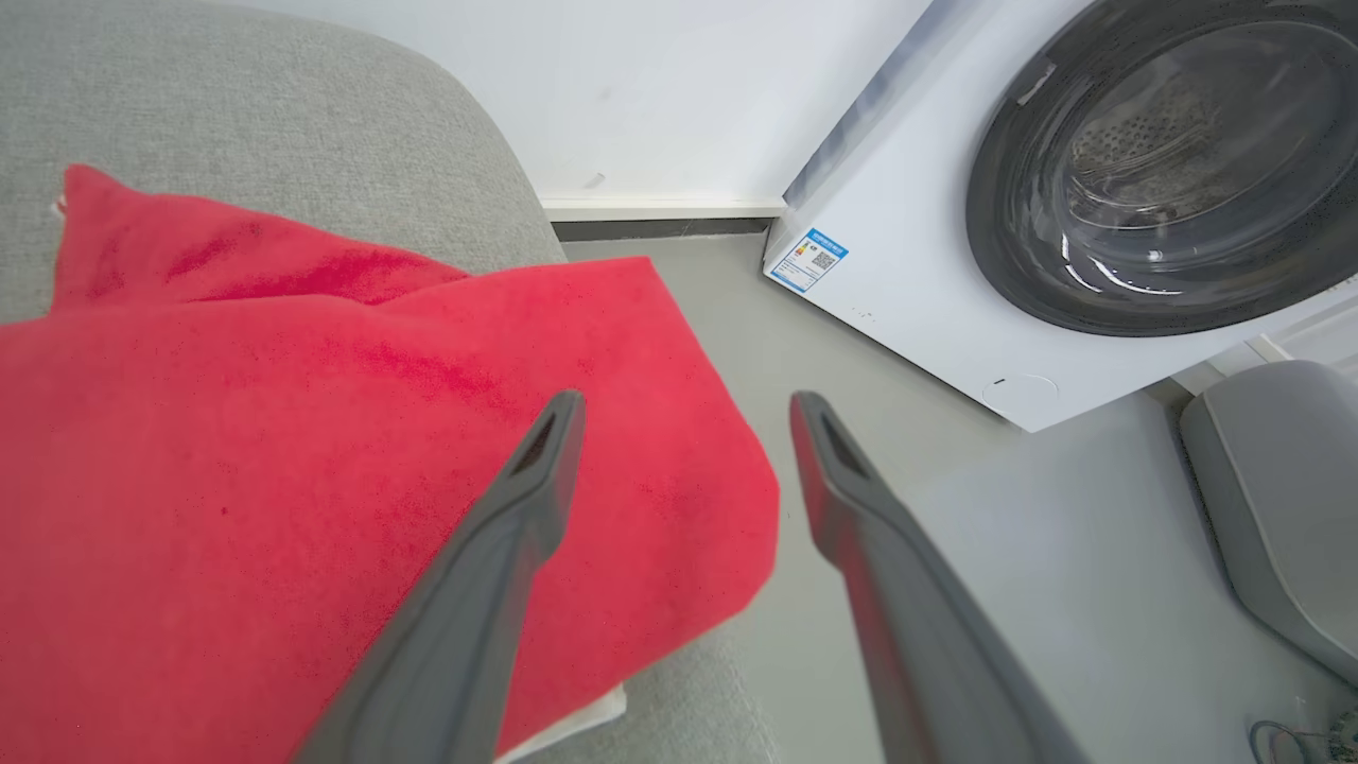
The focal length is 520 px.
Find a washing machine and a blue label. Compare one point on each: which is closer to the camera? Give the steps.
Washing machine: pixel (1146, 159), depth ≈ 55.5 cm
Blue label: pixel (805, 261), depth ≈ 81.1 cm
Depths: 55.5 < 81.1
Answer: washing machine
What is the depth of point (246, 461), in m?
0.113
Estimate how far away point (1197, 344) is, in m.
0.710
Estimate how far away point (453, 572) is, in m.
0.066
